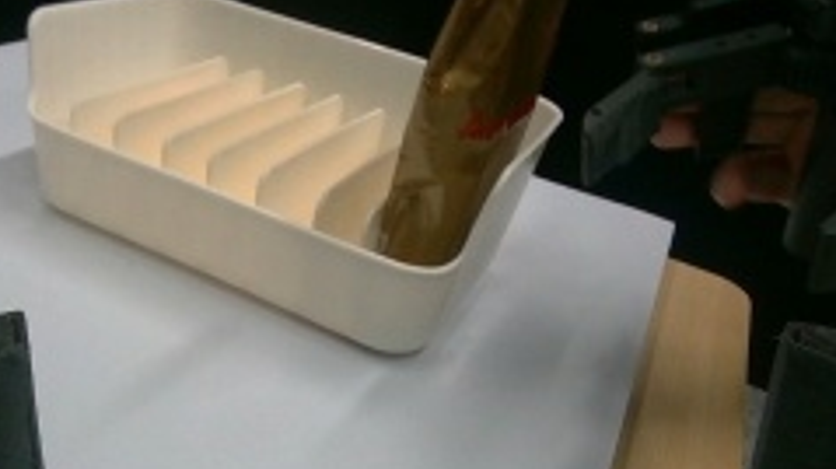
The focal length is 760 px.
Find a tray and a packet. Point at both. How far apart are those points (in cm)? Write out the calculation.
Tray: pixel (180, 218), depth ~ 33.8 cm
Packet: pixel (477, 96), depth ~ 28.0 cm
Offset across the image ~ 12.6 cm
Depth offset = 33.8 - 28.0 = 5.8 cm
Total distance = sqrt(offset across the image**2 + depth offset**2) = sqrt(12.6**2 + 5.8**2) = 13.9 cm
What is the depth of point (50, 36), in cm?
36.5
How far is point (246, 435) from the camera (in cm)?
27.7
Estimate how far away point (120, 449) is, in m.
0.261
